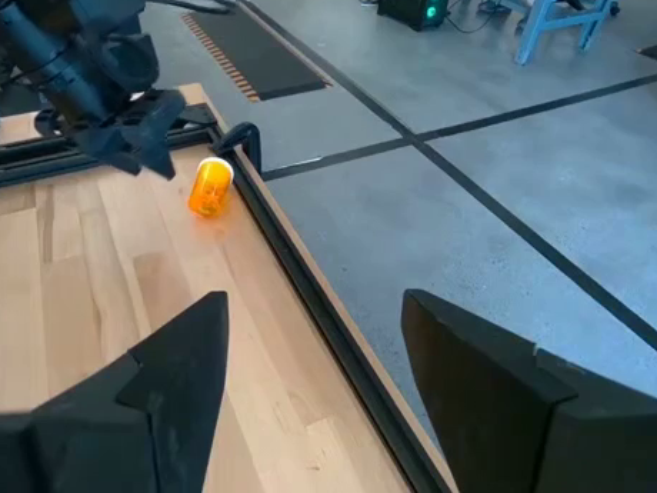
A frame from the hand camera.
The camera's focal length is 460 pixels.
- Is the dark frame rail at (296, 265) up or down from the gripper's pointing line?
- down
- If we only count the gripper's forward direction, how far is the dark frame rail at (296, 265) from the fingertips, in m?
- 0.350 metres
